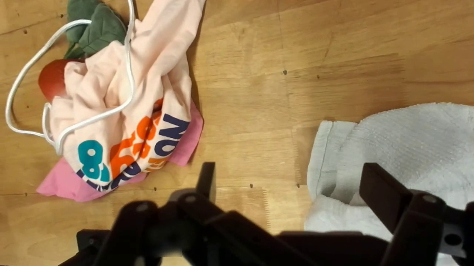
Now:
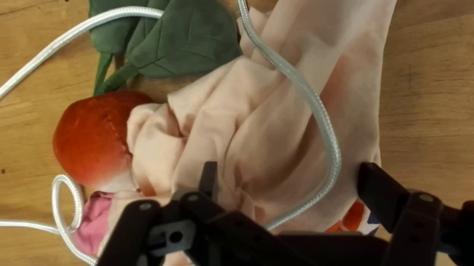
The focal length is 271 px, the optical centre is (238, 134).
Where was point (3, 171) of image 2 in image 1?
[27, 106]
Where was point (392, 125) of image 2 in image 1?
[206, 81]
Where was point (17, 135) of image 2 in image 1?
[35, 87]
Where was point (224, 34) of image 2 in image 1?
[118, 32]
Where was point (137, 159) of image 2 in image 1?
[66, 85]
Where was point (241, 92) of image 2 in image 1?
[113, 56]
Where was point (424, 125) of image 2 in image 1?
[221, 82]
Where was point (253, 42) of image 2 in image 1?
[130, 35]
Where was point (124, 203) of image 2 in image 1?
[55, 100]
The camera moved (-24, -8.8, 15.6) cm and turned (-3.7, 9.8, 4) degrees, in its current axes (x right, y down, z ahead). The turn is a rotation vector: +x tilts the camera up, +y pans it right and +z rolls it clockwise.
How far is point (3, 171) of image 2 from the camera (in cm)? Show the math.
In image 1: (27, 106)
Lens distortion: small
With the camera's turn undone = (27, 106) rotated by (3.7, -9.8, -4) degrees = (-65, 101)
Parallax in y = 101 - 171 = -70 px
Pixels from centre = 101 - 134 = -33 px
Depth = (focal length × move down - pixels from centre × move ahead) / parallax = (271 × (-8.8) - (-33) × 15.6) / (-70) = (-2384.8 - (-514.8)) / (-70) = -1870 / (-70) = 26.7 cm
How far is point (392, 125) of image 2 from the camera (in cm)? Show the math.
In image 1: (206, 81)
Lens distortion: small
With the camera's turn undone = (206, 81) rotated by (3.7, -9.8, -4) degrees = (152, 64)
Parallax in x = 152 - 392 = -240 px
Pixels from centre = 152 - 238 = -86 px
Depth = (focal length × move right - pixels from centre × move ahead) / parallax = (271 × (-24) - (-86) × 15.6) / (-240) = (-6504 - (-1341.6)) / (-240) = -5162.4 / (-240) = 21.5 cm
